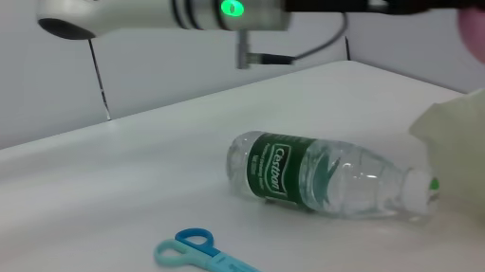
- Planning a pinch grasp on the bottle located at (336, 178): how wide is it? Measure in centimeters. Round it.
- Roughly 6cm.
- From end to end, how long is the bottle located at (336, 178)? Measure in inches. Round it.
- 7in end to end.
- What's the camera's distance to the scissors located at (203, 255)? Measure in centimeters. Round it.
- The scissors located at (203, 255) sits about 45cm away.
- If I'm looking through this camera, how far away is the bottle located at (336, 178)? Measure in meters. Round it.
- About 0.46m.
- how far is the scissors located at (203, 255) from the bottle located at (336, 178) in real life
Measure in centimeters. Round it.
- Roughly 12cm.
